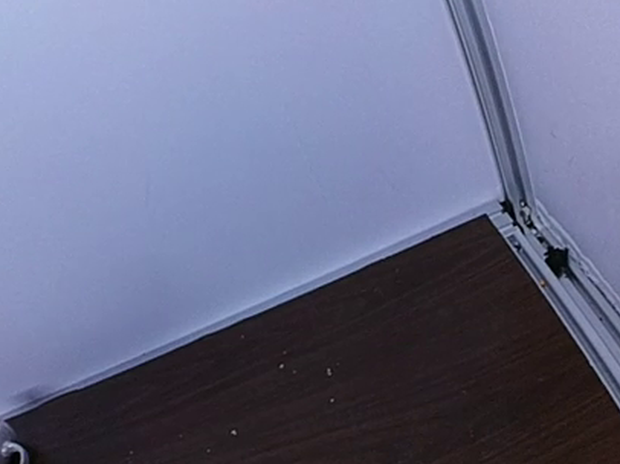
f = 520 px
Need depth of pixel (293, 411) from the camera. Use inches. Round it. Just the number. Answer: 19
At what distance from the camera does pixel (338, 0) appear? Use inches. Round it. Just the number. Answer: 19
What depth does the camera see pixel (49, 306) at? Use inches. Round it. Just the number. Answer: 24
Would pixel (281, 263) be more than 10 inches from the camera in this shot? Write 1 for yes and 0 for no. Answer: 1
Tell me how far into the scene pixel (458, 77) sits, measured from the camera. Use inches. Round it. Just the number. Answer: 20
depth from camera for pixel (266, 144)
Use inches. Round it. Just the number. Answer: 21
Could you tell me how far apart pixel (338, 0) and pixel (266, 144) really are? Use inches. Round it. Just the number. Answer: 7
Find the distance between pixel (176, 252) and the camera. Use inches. Round it. Just the number. Answer: 24
